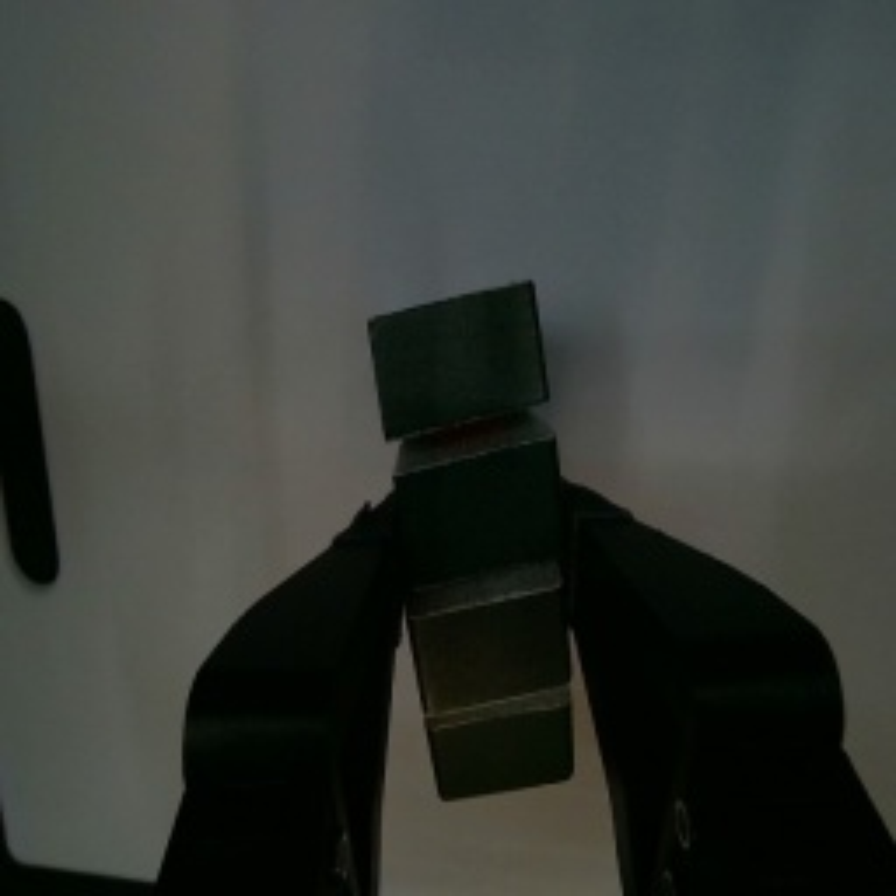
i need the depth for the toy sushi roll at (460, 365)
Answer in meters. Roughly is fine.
Approx. 0.12 meters.
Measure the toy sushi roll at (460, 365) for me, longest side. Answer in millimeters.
Approx. 35 millimeters.
